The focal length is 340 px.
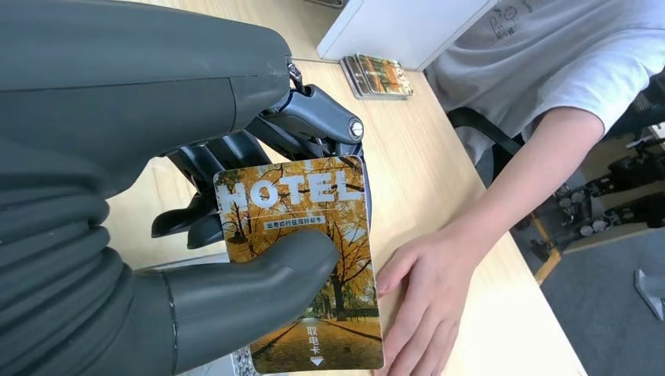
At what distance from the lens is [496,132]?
667 mm

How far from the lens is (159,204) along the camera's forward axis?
0.746 ft

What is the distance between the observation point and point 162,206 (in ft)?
0.747

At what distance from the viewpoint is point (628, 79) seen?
1.356 feet
